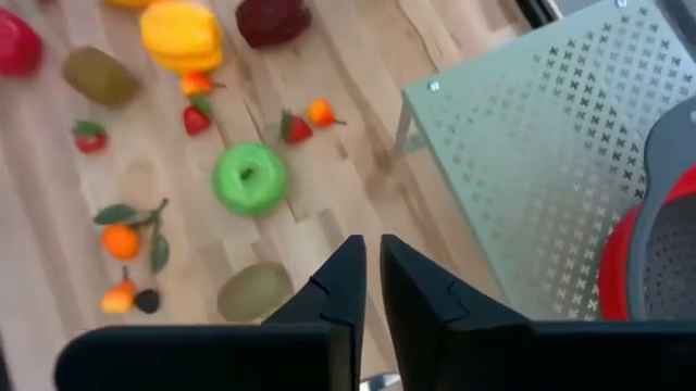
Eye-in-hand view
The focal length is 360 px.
**Question:** If I push the small dark round fruit at [148, 297] from its right side, will it move away from the centre or toward the centre of the photo?
**Answer:** Away from the centre

**Question:** Would the small dark round fruit at [148, 297] get closer to the centre if the camera's view shifted right?
**Answer:** No

